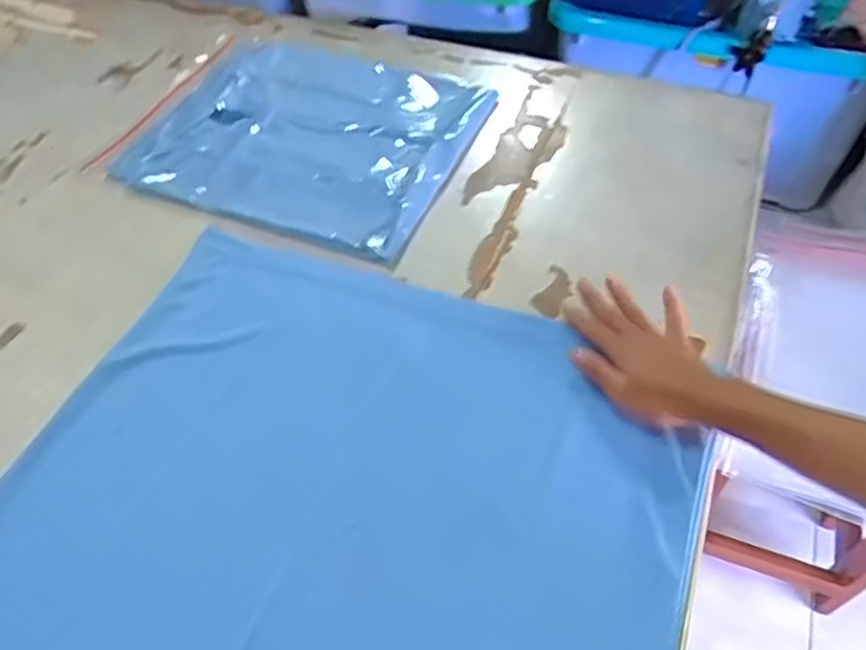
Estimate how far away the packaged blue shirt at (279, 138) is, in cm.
74.3
